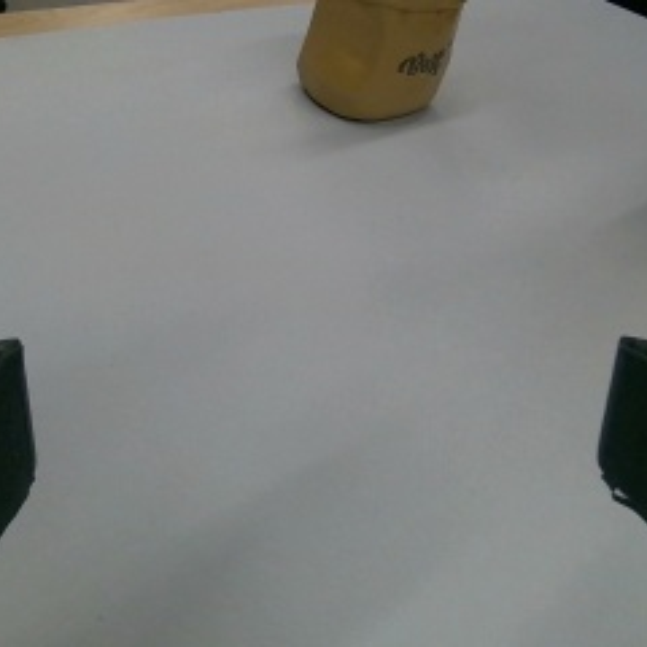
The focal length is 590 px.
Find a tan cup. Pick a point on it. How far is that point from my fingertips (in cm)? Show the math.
Where the fingertips would meet: pixel (303, 362), depth: about 11.4 cm
Tan cup: pixel (373, 60), depth: about 30.0 cm
Ahead = object depth - fingertip depth = 30.0 - 11.4 = 18.6 cm
Right of the fingertips: about 5.2 cm
Down from the fingertips: about -14.3 cm
Total distance = sqrt(ahead^2 + right^2 + down^2) = sqrt(18.6^2 + 5.2^2 + (-14.3)^2) = 24.0 cm
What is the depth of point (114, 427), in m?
0.173
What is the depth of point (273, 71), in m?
0.361
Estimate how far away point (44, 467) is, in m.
0.161
